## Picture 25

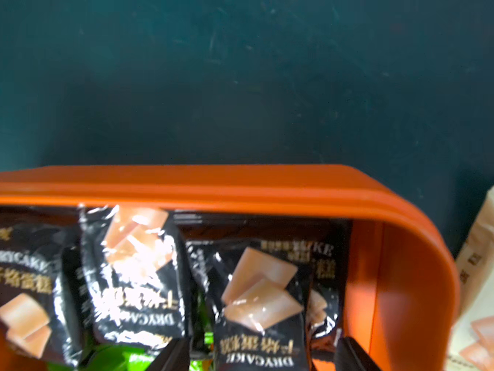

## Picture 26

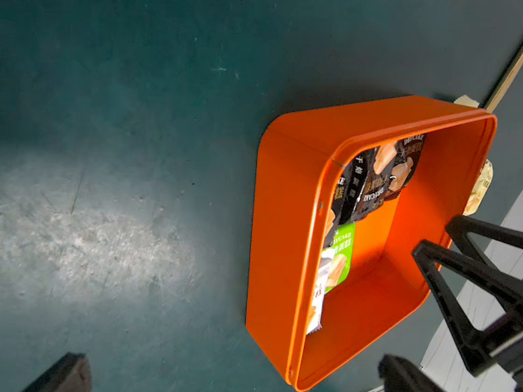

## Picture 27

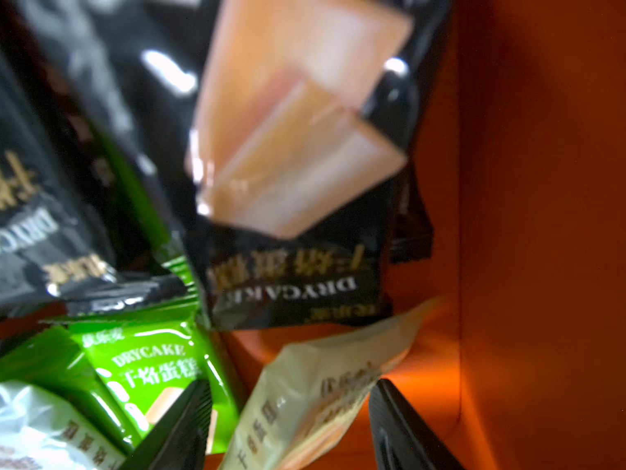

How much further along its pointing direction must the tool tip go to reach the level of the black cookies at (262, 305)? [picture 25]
0.005 metres
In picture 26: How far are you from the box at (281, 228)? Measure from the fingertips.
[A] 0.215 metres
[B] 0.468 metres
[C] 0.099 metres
C
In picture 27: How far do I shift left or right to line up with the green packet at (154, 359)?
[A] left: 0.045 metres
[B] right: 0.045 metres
A
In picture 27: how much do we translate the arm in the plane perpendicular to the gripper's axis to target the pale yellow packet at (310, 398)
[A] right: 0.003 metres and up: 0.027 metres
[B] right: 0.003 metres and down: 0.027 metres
A
